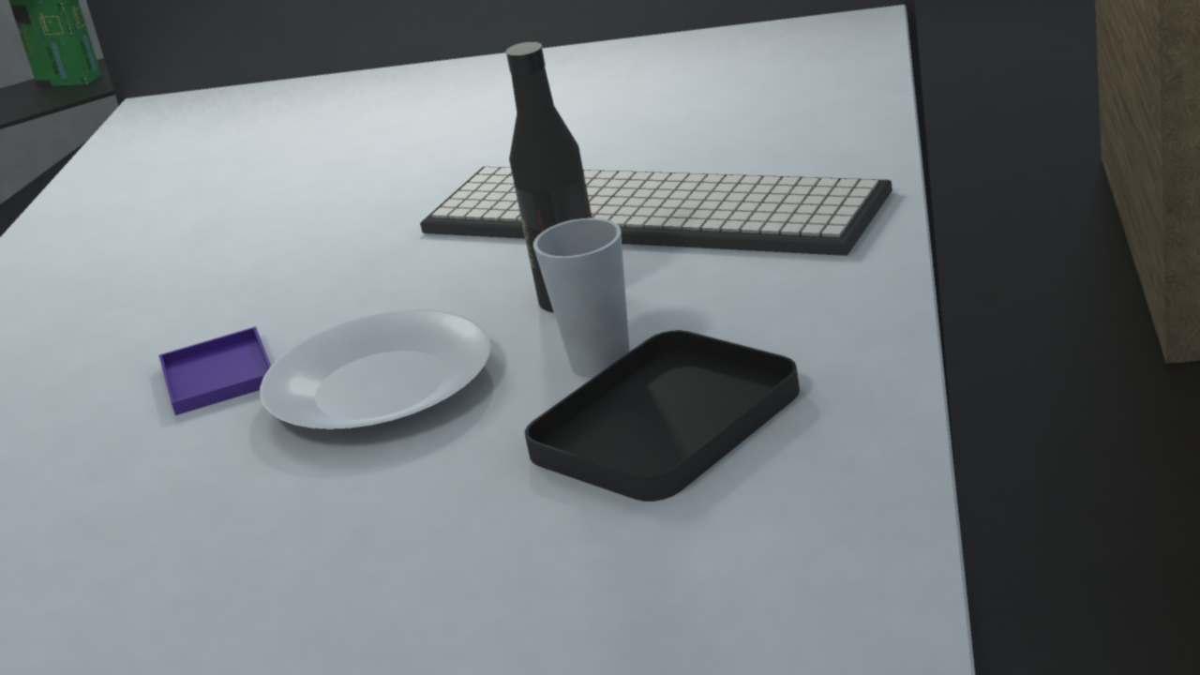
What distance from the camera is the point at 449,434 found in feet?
4.683

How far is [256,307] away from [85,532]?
1.175 feet

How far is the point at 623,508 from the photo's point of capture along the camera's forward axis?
4.250 feet

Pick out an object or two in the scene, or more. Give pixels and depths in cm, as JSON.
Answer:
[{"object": "bottle", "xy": [542, 157], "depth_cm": 151.1}]

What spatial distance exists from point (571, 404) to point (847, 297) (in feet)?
0.871

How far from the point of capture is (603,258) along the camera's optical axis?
141.4 centimetres

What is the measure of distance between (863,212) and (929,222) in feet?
2.159

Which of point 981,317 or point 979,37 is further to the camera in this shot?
point 979,37

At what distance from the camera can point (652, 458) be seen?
1.341 m

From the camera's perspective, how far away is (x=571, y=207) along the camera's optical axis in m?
1.535

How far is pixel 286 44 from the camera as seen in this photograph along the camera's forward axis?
7.340 feet

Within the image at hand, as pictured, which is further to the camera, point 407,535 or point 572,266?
point 572,266

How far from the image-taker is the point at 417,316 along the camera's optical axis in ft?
5.172

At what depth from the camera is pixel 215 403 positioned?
153.7 centimetres

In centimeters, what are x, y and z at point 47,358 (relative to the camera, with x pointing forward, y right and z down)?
(166.9, -50.5, 1.9)

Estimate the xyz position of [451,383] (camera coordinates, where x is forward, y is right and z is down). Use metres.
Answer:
(1.477, -0.120, 0.038)

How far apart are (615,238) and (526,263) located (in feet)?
0.876

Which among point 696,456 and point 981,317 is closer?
point 696,456
